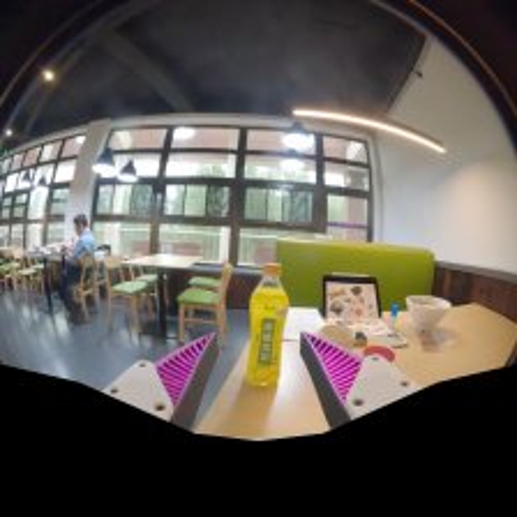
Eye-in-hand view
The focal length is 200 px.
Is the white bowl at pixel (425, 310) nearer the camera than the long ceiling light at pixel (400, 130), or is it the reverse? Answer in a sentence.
Of the white bowl at pixel (425, 310) and the long ceiling light at pixel (400, 130), the one in front from the camera's view is the white bowl.
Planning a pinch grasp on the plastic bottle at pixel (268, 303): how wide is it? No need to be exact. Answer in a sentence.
A gripper closing on the plastic bottle at pixel (268, 303) needs an opening of about 50mm.
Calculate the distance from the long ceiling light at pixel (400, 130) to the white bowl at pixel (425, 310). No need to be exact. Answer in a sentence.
The straight-line distance between the long ceiling light at pixel (400, 130) and the white bowl at pixel (425, 310) is 1164mm.
